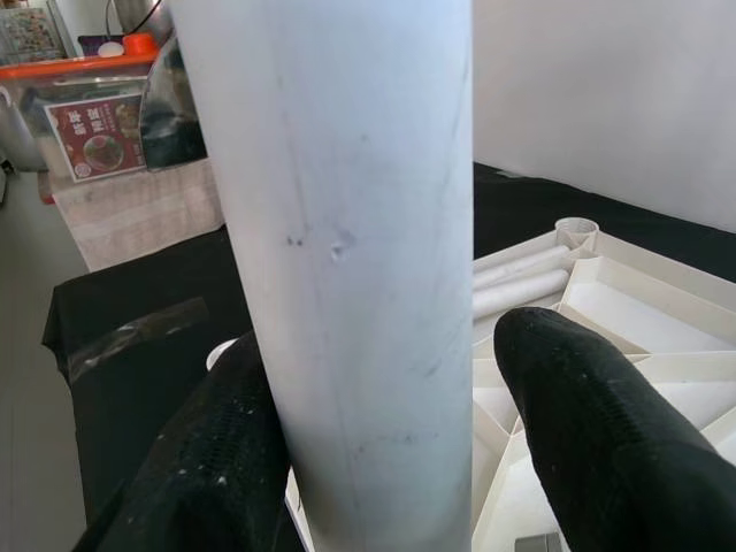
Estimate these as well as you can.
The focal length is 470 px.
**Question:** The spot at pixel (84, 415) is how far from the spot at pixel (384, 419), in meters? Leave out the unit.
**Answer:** 0.540

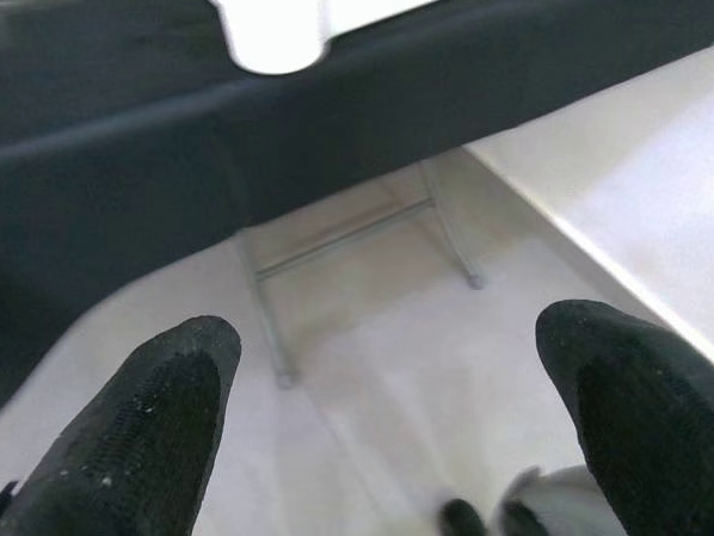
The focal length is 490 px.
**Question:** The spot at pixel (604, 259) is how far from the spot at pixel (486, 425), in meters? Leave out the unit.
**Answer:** 0.416

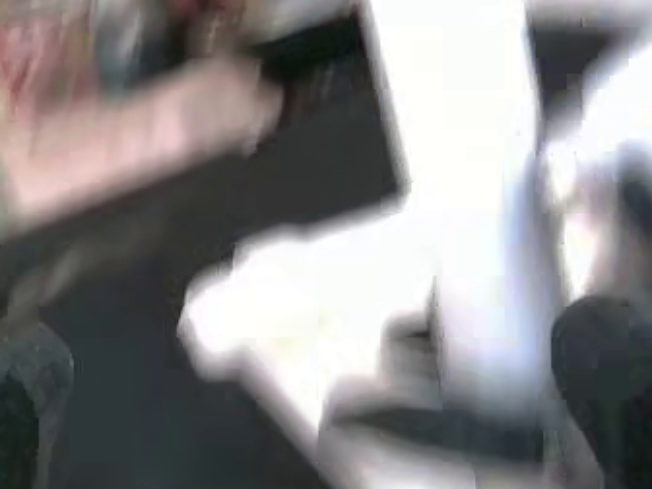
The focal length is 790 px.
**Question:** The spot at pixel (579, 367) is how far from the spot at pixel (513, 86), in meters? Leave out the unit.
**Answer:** 0.128

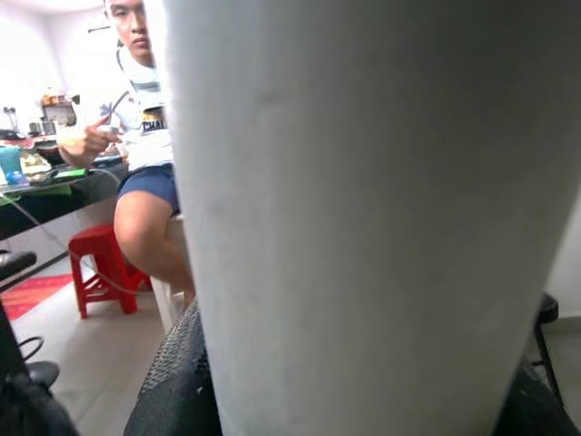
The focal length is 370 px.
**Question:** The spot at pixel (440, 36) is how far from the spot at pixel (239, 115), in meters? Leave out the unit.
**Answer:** 0.025

